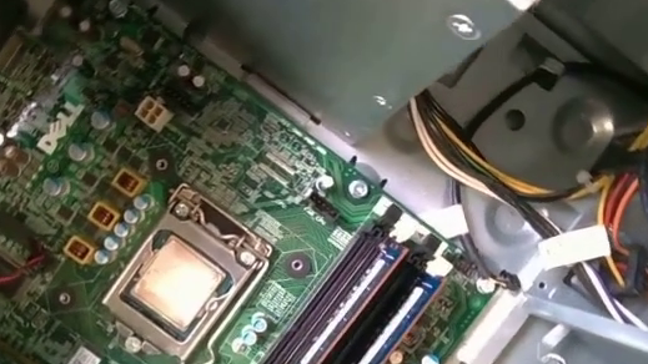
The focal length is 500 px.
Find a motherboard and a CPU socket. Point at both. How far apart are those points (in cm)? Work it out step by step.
Motherboard: at (150, 251), depth ≈ 21.7 cm
CPU socket: at (194, 272), depth ≈ 21.7 cm
Offset across the image ≈ 2.1 cm
Depth offset = 21.7 - 21.7 = 0.0 cm
Distance = √(offset across the image² + depth offset²) = √(2.1² + 0.0²) = 2.1 cm
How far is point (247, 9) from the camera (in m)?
0.158
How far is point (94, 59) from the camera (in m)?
0.216
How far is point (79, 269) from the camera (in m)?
0.221
